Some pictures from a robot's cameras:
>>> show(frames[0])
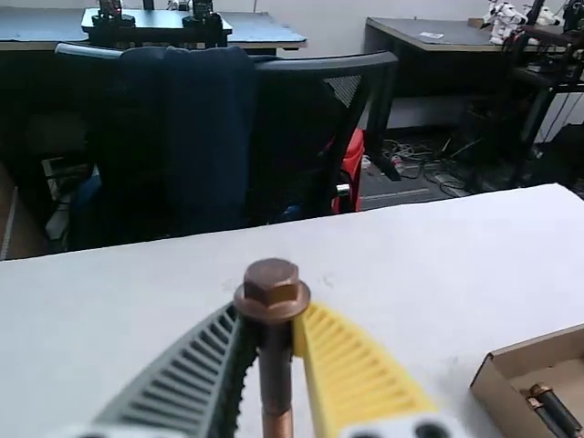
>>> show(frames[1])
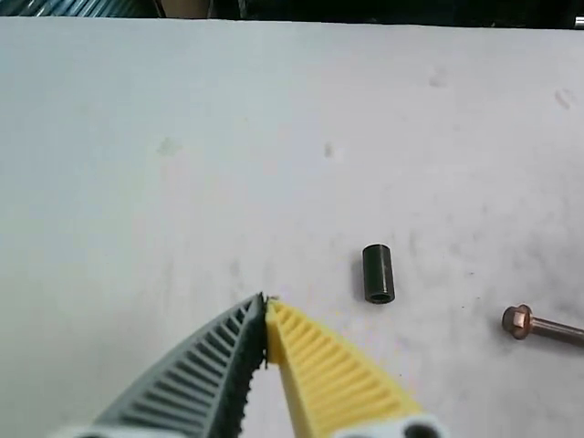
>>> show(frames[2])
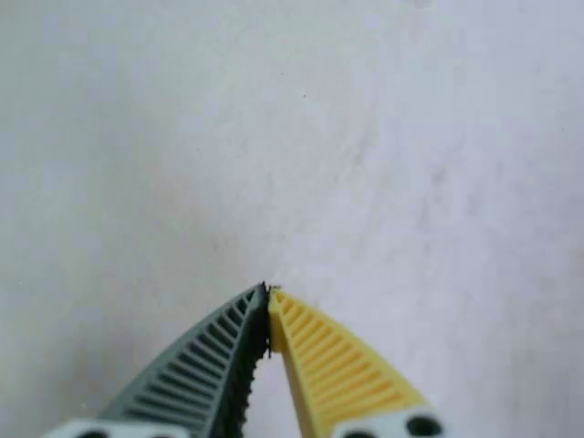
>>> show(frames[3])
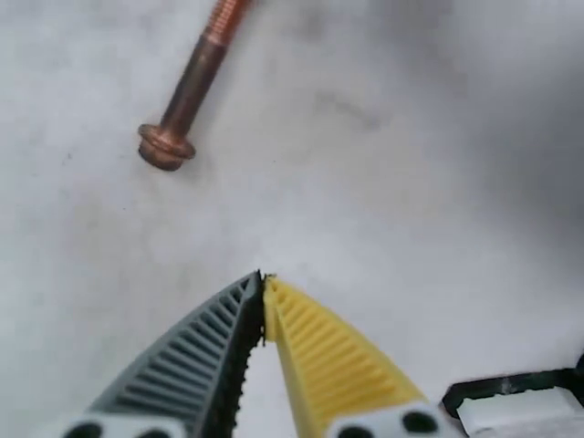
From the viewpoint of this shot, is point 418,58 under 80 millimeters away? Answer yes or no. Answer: no
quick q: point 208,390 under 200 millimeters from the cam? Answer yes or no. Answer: yes
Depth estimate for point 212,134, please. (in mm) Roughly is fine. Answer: about 159 millimeters
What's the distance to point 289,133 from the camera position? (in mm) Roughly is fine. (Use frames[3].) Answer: about 159 millimeters
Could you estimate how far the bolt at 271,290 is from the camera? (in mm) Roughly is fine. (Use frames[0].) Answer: about 111 millimeters
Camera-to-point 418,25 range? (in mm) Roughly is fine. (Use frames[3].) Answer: about 142 millimeters
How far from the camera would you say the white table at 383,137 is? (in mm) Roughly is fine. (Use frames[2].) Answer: about 219 millimeters
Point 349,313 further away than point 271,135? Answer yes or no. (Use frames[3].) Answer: yes
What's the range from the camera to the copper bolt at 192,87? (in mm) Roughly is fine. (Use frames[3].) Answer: about 142 millimeters
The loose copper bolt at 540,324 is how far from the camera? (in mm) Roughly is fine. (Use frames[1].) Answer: about 238 millimeters
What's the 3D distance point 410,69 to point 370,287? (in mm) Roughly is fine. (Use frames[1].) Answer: about 239 millimeters
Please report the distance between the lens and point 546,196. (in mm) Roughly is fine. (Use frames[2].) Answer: about 206 millimeters
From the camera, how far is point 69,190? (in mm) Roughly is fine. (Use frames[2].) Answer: about 212 millimeters
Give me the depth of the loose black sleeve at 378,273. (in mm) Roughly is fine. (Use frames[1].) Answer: about 260 millimeters
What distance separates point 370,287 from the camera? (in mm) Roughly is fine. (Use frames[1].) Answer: about 257 millimeters
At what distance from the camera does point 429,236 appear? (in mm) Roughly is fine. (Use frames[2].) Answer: about 200 millimeters
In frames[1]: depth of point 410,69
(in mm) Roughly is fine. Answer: about 394 millimeters
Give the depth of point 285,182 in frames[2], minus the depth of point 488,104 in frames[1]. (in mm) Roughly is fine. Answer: -146 millimeters
